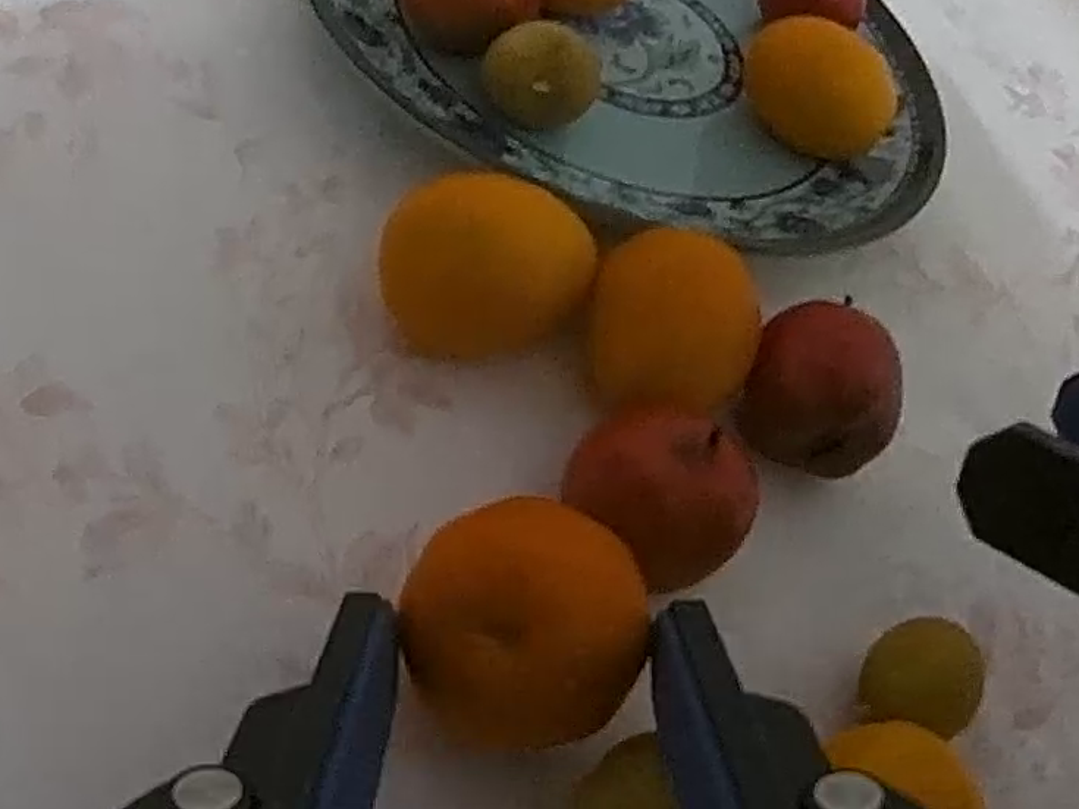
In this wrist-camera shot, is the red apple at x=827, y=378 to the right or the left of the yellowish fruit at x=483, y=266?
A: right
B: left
A
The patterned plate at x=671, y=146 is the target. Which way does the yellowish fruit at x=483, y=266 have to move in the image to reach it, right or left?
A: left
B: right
B
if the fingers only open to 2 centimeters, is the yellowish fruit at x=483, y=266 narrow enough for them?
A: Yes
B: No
B
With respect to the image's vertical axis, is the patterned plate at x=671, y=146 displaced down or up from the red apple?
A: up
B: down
A
